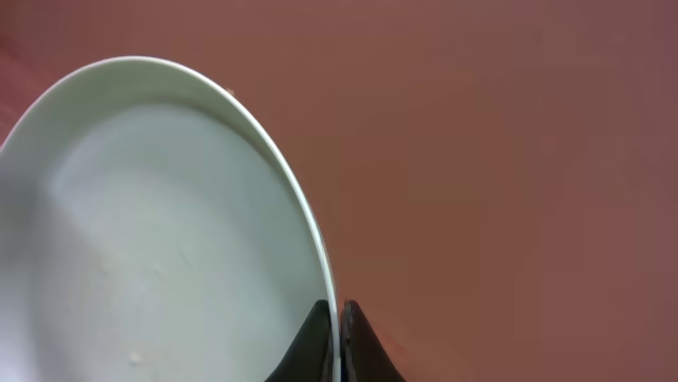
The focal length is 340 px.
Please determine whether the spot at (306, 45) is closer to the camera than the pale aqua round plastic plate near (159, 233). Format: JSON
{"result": false}

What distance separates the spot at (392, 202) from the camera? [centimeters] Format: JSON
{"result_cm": 42.7}

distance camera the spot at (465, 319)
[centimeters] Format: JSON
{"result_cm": 45.5}

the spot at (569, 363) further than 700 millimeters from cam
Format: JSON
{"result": false}

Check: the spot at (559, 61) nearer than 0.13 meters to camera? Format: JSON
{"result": false}

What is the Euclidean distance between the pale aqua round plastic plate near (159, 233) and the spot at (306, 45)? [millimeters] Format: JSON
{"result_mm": 309}

